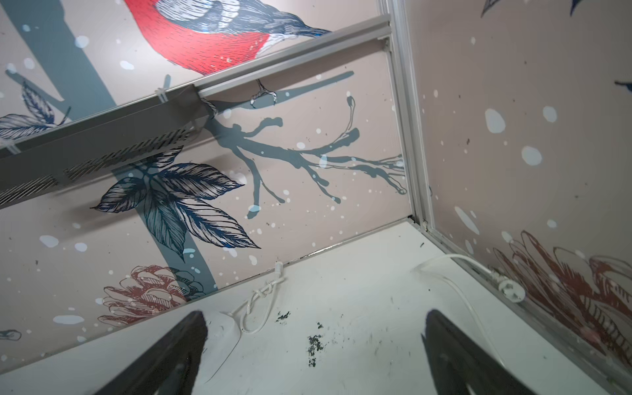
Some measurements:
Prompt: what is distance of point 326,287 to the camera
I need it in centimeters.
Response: around 45.1 centimeters

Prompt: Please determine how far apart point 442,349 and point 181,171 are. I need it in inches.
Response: around 22.1 inches

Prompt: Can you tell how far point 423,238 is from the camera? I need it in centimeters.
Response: around 48.5 centimeters

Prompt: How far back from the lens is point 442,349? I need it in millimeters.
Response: around 80 millimeters

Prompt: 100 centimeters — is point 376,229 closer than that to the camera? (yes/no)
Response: yes

